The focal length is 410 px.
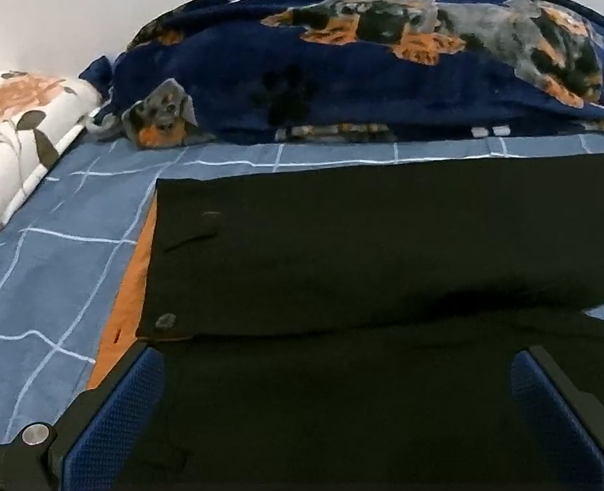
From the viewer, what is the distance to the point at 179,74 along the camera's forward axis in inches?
17.96

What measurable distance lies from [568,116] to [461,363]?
373 mm

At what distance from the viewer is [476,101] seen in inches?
15.70

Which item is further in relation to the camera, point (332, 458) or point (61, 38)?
point (61, 38)

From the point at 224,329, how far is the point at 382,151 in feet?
0.876

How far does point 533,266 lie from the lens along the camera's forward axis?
0.846 feet

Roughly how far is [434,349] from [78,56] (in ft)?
2.370

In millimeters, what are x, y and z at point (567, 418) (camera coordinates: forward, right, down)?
(71, 58, 40)

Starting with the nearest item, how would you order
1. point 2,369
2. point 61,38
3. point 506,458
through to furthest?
point 506,458 → point 2,369 → point 61,38

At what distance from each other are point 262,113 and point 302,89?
0.054m

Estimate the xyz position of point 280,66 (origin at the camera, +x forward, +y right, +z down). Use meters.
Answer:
(0.419, -0.026, -0.196)

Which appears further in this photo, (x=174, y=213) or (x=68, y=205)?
(x=68, y=205)

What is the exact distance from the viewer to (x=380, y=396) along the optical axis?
220 mm

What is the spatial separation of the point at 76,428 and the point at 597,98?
57.5 centimetres

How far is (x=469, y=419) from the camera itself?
200mm

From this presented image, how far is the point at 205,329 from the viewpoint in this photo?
0.261 metres

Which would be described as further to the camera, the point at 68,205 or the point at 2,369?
the point at 68,205

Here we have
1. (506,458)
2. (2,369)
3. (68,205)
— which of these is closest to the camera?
(506,458)

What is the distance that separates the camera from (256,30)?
1.448 feet

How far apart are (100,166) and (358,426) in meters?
0.442

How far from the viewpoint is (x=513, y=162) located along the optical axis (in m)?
0.375

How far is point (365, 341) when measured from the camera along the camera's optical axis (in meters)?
0.244

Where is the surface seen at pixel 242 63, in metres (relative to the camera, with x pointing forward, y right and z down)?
(0.429, -0.070, -0.206)
